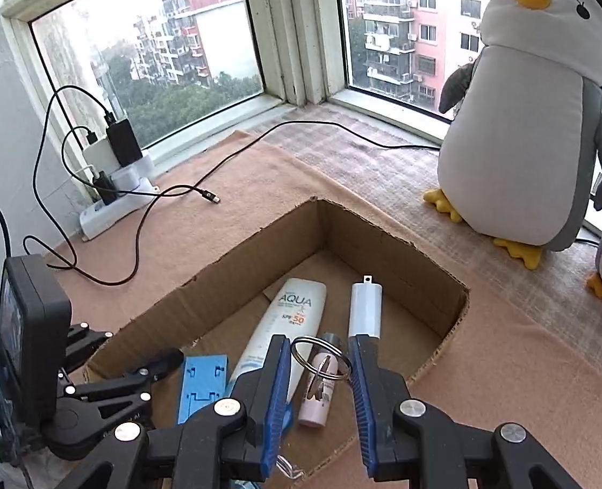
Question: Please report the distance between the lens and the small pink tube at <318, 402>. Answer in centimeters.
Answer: 21.2 cm.

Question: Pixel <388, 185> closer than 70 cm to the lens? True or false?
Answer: True.

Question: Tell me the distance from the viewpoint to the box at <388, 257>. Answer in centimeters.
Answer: 26.2 cm.

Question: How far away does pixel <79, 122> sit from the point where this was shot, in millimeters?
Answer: 391 mm.

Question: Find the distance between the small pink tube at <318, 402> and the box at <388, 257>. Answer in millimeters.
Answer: 126 mm.

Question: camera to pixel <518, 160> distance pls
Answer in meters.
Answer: 0.244 m.

